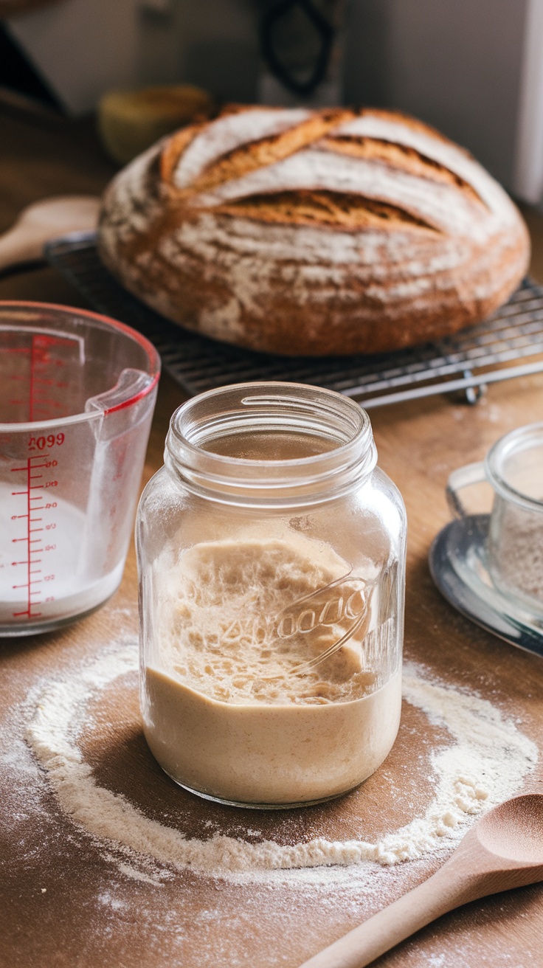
When the glass jar at pixel (270, 597) and the point at (518, 471) are compared by camera distance, the farther is the point at (518, 471).
In this image, the point at (392, 439) is behind the point at (53, 654) by roughly 0.173 m.
Ranking the point at (475, 8) and the scored crust at pixel (313, 232) by depth, the farther comes out as the point at (475, 8).
